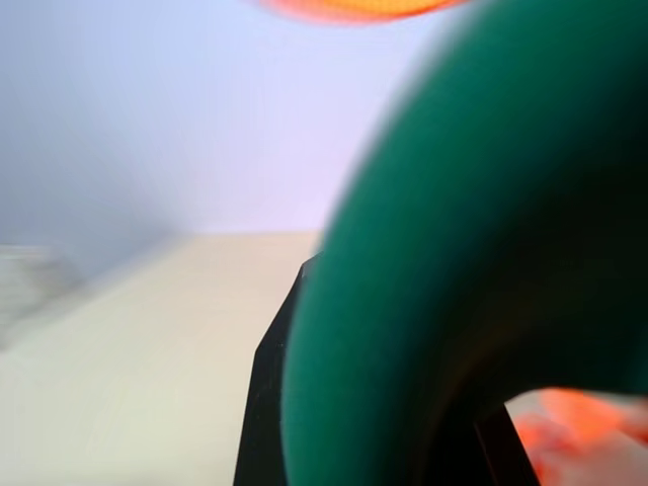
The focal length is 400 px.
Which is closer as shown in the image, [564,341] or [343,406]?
[343,406]

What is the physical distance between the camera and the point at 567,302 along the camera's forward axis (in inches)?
2.77

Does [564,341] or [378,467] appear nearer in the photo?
[378,467]

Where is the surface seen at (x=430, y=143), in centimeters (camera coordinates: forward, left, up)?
(6.5, -1.8, 1.6)

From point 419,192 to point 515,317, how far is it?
3.2 cm

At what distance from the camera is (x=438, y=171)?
61 mm

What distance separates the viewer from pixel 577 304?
0.229 feet

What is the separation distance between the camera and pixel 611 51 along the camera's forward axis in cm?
5.6

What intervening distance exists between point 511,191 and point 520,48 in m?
0.029

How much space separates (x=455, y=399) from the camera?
0.201 feet

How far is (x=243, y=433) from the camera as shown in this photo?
60 mm

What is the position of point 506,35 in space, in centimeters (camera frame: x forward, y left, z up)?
(10.1, -4.8, 5.3)

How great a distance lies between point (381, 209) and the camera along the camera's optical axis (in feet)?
0.205

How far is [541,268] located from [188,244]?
0.857 meters

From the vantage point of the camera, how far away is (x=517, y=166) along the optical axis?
0.057m

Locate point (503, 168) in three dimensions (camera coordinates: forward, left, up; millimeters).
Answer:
(58, -27, 11)

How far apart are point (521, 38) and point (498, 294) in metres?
0.046

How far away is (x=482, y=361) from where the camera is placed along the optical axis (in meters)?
0.067

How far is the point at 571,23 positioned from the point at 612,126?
20 millimetres
